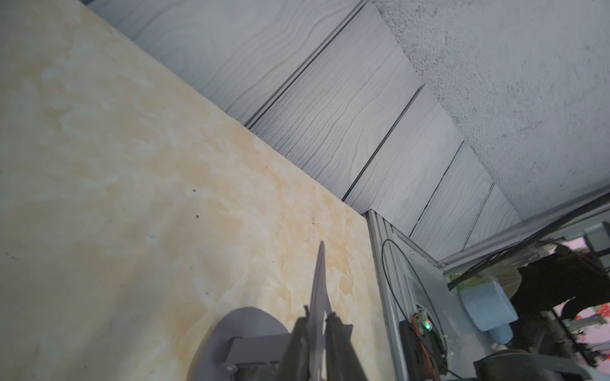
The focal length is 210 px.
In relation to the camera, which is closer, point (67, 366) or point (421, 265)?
point (67, 366)

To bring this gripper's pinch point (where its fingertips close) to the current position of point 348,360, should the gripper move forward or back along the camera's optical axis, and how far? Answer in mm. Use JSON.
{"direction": "back", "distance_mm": 29}

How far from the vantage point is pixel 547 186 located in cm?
42.2

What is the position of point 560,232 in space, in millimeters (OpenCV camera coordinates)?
(514, 58, 441)

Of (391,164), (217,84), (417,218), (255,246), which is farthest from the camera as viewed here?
(417,218)

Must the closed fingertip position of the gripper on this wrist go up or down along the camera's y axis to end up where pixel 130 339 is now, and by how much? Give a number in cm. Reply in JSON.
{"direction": "down", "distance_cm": 2.4}

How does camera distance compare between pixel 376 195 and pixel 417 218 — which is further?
pixel 417 218

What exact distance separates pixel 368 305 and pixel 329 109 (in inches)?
11.25

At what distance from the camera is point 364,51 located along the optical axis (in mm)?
298

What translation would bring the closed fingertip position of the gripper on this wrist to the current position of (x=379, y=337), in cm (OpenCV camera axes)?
(8.8, 11.5, 18.5)

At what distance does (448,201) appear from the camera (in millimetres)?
466

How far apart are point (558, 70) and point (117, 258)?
53.4 centimetres

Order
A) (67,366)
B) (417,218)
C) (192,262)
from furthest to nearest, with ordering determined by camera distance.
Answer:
(417,218) > (192,262) > (67,366)

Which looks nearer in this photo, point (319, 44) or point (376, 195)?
point (319, 44)

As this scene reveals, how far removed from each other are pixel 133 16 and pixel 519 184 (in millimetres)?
674

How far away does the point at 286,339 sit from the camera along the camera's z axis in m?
0.140

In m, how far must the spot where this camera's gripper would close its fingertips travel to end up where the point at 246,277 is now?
0.115

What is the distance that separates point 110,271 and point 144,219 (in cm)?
4.0

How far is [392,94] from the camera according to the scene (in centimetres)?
33.4

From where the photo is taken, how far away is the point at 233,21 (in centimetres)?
27.2

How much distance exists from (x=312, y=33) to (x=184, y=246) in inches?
11.37

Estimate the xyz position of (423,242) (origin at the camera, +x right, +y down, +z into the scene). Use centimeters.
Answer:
(28.4, 9.7, 54.8)

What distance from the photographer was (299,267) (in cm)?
24.5

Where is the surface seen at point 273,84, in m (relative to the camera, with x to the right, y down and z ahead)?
(-0.059, -0.166, 0.322)

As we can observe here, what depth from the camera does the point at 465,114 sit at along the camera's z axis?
0.347 m

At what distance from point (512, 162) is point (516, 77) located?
157 mm

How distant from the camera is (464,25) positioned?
27.1 centimetres
